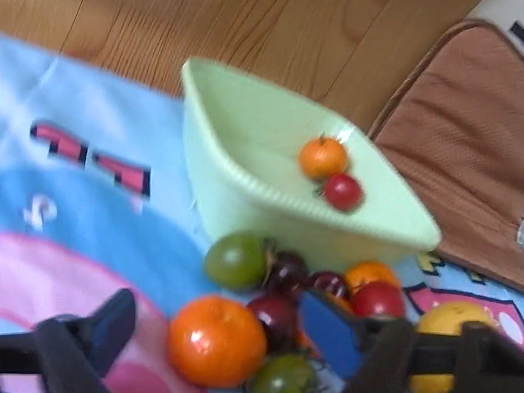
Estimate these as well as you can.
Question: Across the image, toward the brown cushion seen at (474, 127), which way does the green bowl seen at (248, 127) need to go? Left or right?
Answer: Right

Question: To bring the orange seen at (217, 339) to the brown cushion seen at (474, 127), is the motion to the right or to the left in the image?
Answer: Right

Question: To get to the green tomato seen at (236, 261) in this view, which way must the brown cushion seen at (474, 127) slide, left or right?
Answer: Left

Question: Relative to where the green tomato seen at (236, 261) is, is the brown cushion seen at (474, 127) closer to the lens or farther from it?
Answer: Farther

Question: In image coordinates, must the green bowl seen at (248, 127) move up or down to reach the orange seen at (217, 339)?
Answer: Down

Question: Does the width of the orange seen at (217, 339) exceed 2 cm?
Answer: Yes

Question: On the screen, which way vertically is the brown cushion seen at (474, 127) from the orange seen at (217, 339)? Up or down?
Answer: Up

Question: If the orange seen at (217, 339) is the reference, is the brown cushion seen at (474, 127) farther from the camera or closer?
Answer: Farther

